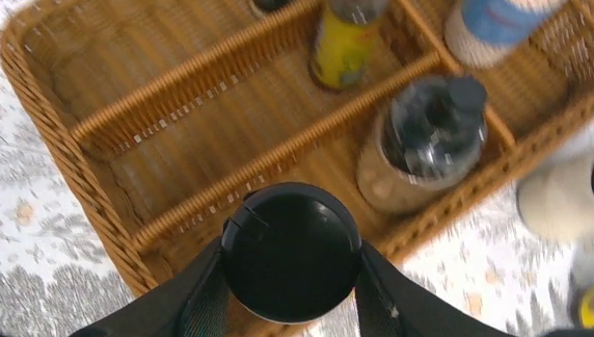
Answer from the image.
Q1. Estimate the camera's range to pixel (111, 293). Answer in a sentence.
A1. The camera sees pixel (111, 293) at a depth of 0.338 m.

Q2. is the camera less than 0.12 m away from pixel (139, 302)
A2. yes

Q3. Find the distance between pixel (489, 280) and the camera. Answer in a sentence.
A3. Pixel (489, 280) lies at roughly 0.352 m from the camera.

